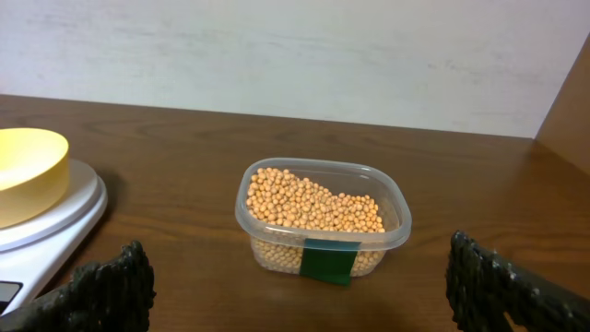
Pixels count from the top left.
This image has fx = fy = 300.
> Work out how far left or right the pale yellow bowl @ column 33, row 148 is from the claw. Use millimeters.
271 mm left
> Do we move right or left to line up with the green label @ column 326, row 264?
right
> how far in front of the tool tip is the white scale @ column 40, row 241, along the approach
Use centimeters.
approximately 14.1 cm
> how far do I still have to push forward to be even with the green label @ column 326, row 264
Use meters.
approximately 0.136 m
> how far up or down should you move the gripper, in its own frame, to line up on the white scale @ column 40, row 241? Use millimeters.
103 mm down
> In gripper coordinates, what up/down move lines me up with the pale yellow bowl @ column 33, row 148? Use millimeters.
41 mm down
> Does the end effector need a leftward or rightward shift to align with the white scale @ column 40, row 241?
left
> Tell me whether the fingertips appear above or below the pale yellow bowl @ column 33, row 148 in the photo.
below
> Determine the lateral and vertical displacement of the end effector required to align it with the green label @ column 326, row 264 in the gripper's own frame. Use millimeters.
30 mm right and 122 mm down
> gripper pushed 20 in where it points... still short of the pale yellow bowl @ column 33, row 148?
no
